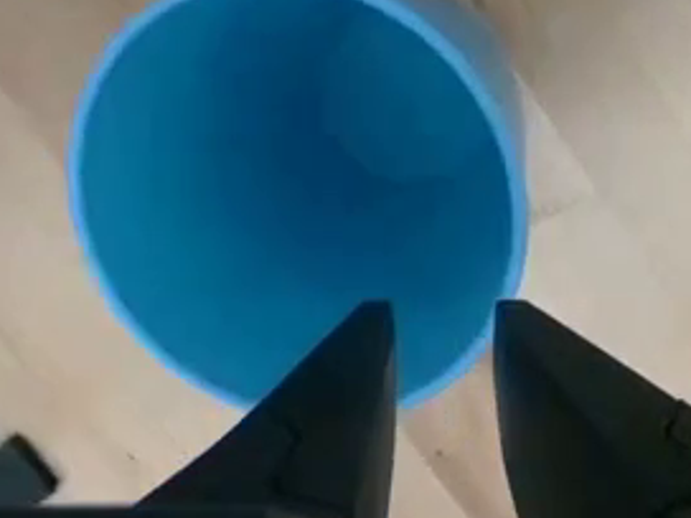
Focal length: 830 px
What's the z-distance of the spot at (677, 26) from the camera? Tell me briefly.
Its depth is about 200 mm.
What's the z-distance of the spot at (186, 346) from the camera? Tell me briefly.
Its depth is about 152 mm.
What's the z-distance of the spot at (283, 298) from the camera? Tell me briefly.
Its depth is about 176 mm.
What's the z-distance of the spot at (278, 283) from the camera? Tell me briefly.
Its depth is about 180 mm.
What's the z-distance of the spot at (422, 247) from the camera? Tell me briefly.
Its depth is about 200 mm.
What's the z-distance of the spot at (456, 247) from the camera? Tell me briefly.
Its depth is about 189 mm.
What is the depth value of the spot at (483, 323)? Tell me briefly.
Somewhere near 137 mm.
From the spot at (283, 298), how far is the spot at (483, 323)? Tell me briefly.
They're about 53 mm apart.
